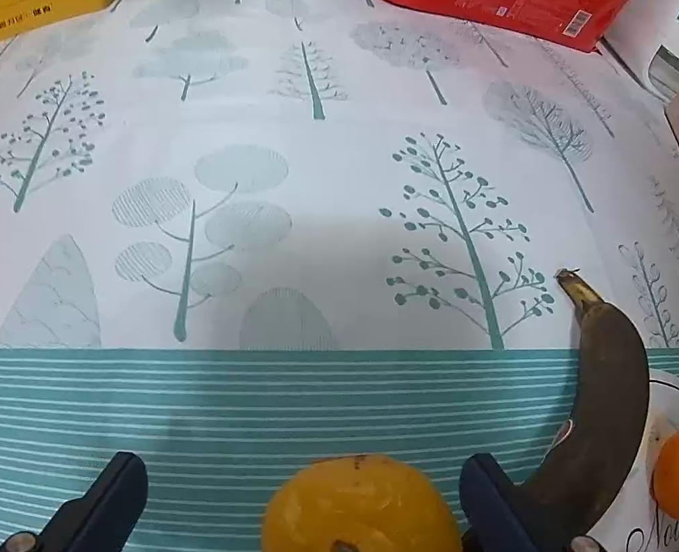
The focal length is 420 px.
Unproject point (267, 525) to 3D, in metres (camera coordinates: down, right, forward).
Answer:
(0.059, -0.016, 0.086)

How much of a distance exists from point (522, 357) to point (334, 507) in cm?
11.4

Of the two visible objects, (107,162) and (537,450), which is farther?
(107,162)

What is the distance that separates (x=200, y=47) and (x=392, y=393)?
0.838 feet

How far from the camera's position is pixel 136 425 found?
126 millimetres

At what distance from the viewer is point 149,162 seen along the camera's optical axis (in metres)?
0.187

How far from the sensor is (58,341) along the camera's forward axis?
0.135 m

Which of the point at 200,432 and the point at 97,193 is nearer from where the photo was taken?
the point at 200,432

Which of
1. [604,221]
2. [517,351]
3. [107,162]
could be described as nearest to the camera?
[517,351]

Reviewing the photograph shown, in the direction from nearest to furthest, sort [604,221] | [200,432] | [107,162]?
[200,432]
[107,162]
[604,221]

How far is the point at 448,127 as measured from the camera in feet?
0.760

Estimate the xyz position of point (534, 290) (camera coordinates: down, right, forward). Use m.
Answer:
(0.004, 0.092, 0.182)

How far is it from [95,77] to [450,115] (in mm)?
232

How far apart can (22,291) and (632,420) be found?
0.260m

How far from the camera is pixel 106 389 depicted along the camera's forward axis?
0.427 ft

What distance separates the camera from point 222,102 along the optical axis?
21.6 cm

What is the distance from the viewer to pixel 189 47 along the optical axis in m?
0.248

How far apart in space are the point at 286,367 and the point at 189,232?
0.072 m

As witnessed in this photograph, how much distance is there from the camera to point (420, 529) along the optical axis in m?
0.082

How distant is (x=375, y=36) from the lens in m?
0.283

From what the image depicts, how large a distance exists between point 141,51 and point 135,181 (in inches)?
5.54

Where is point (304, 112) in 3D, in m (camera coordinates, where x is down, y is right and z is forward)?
(-0.092, -0.018, 0.219)
